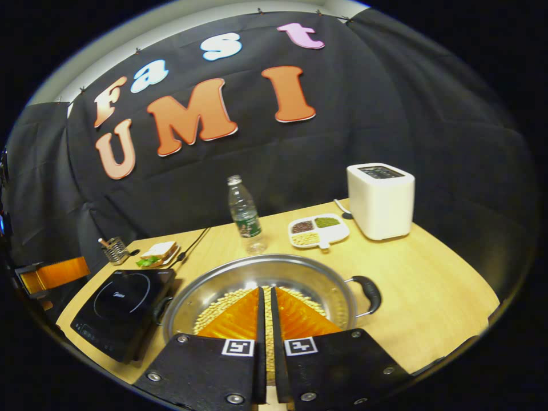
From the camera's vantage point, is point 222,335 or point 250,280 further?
point 250,280

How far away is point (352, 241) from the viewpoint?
0.425 m

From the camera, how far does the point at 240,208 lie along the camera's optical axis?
422mm

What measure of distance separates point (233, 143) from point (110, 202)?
2.606 feet

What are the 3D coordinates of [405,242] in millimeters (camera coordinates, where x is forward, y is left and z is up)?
(355, -325, -101)

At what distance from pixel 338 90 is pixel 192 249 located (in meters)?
0.903

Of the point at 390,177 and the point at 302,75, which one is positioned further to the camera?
the point at 302,75

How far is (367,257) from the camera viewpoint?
35.4 centimetres

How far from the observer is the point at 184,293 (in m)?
0.249

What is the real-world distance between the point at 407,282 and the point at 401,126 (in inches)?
30.34

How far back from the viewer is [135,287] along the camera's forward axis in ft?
0.938

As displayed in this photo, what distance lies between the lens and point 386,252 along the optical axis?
0.349m

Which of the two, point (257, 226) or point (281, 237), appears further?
point (281, 237)

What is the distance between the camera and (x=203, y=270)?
42.2cm

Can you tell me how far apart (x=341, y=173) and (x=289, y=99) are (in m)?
0.411

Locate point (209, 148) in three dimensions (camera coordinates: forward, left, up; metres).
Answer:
(0.656, 0.252, 0.257)

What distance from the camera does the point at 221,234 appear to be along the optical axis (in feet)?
2.017
